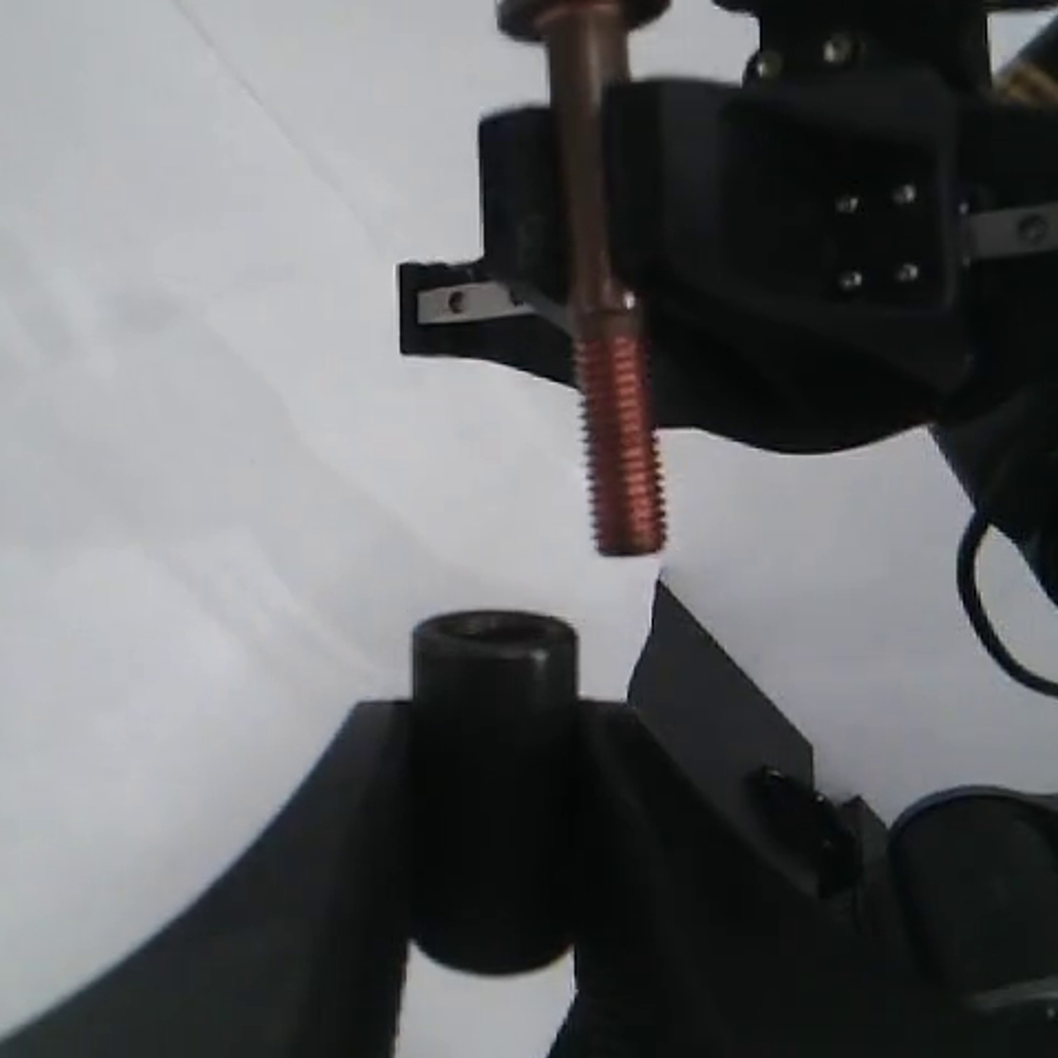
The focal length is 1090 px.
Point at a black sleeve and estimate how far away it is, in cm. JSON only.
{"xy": [491, 778], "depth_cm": 10.3}
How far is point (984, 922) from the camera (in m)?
0.36
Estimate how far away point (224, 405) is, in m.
0.46
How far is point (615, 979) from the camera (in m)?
0.09
